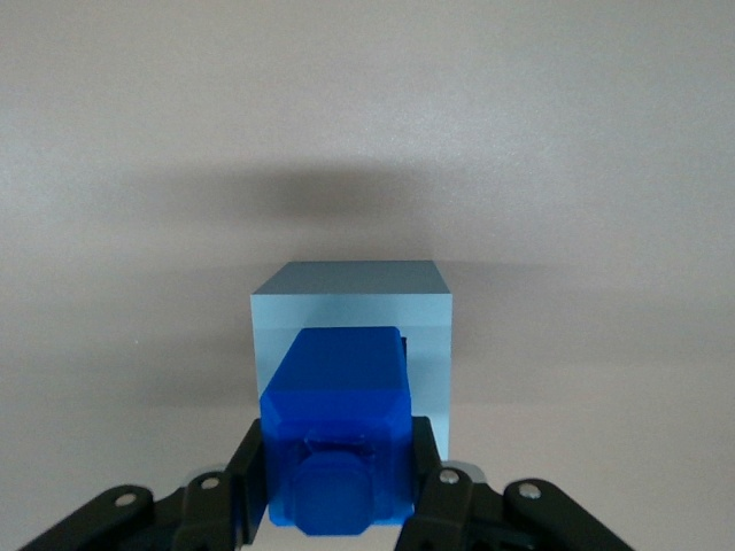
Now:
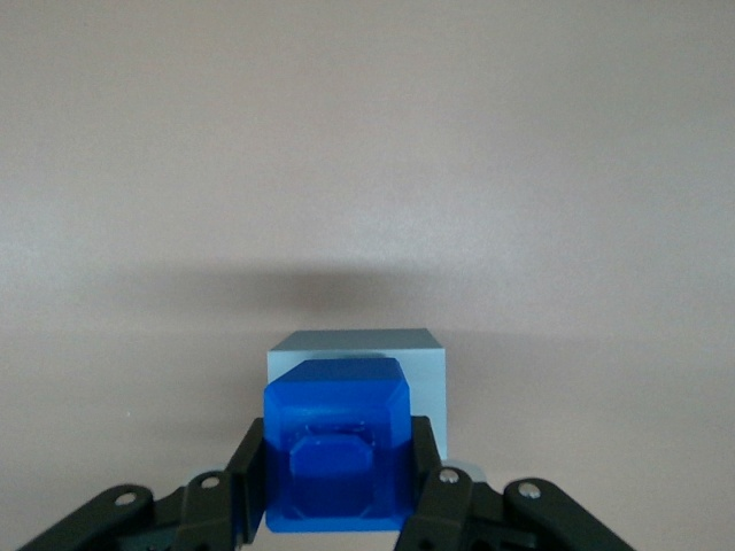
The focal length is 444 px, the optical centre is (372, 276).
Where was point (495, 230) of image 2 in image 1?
[532, 120]
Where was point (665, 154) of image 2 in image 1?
out of view
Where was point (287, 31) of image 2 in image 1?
out of view
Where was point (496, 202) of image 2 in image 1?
[535, 85]
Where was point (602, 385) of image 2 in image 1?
[645, 295]
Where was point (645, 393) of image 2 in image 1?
[693, 302]
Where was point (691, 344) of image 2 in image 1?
out of view
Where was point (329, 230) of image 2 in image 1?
[335, 128]
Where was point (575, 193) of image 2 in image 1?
[633, 69]
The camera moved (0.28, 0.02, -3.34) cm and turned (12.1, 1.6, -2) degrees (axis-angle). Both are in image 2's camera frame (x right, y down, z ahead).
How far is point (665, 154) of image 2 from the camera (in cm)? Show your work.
Match in image 1: out of view, so can't triangulate
Depth by eye: about 30.0 cm
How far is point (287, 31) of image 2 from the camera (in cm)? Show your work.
Match in image 1: out of view, so can't triangulate
Depth by eye: about 29.9 cm
